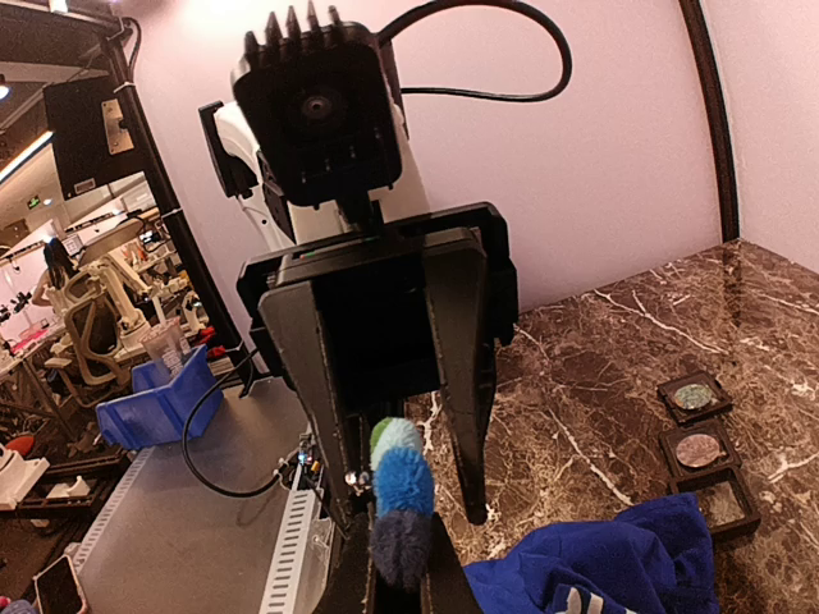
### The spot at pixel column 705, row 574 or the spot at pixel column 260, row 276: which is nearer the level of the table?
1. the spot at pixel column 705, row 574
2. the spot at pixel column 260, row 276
1

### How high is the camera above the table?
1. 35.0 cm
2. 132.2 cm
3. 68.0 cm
1

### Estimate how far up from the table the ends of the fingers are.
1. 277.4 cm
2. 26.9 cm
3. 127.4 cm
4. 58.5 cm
2

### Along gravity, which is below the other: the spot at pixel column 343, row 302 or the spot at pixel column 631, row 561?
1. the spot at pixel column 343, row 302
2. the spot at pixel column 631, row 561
2

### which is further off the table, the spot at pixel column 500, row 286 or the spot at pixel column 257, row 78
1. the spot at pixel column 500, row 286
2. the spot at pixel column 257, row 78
2

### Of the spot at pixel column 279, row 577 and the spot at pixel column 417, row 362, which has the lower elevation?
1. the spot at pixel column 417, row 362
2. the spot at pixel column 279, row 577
2

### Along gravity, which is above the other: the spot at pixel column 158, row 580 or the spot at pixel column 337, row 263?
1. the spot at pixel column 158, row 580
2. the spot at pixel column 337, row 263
2

